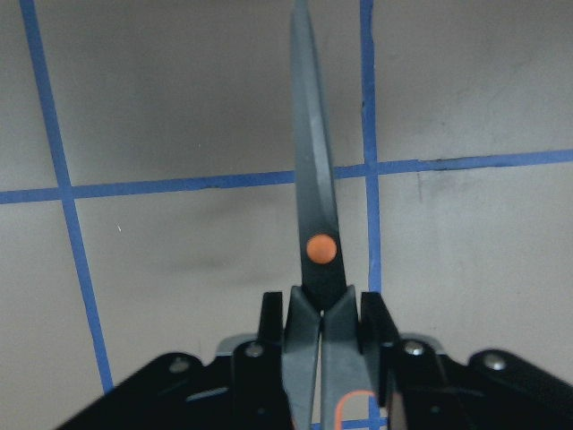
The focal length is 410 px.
<question>Which is closest to the camera between the spot at (65, 271) and the orange pivot at (321, 249)?</question>
<answer>The orange pivot at (321, 249) is closest.</answer>
<question>Which is closest to the camera between the spot at (64, 106) and the spot at (437, 332)?</question>
<answer>The spot at (64, 106) is closest.</answer>
<question>Which is closest to the camera between the spot at (324, 409) and the spot at (174, 244)?</question>
<answer>The spot at (324, 409) is closest.</answer>
